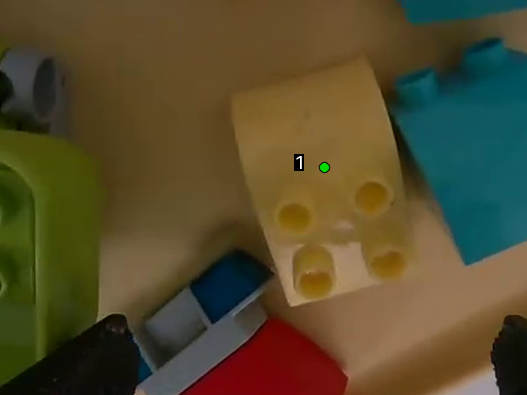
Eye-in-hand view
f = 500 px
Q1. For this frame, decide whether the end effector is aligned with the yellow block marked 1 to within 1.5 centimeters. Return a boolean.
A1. false

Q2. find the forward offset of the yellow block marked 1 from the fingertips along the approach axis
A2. 2.3 centimeters

